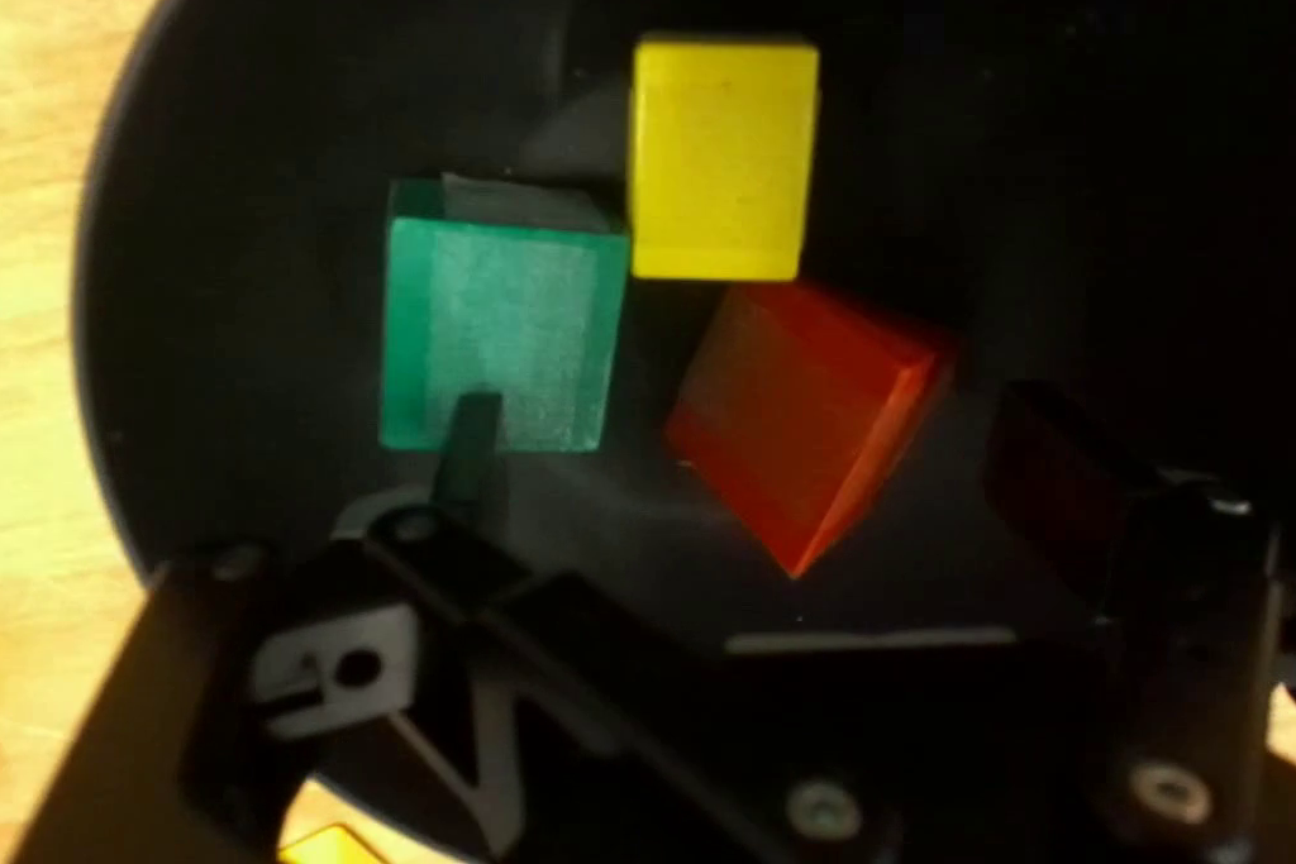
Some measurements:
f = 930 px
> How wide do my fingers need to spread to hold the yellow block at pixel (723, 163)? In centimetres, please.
2.8 cm
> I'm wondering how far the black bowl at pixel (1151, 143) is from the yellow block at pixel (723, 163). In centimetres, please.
6.9 cm
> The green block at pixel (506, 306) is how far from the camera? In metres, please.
0.147 m
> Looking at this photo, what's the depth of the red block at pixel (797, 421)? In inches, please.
6.3 in
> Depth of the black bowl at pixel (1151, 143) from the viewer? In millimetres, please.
147 mm
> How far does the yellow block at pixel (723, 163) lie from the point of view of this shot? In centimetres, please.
14.1 cm
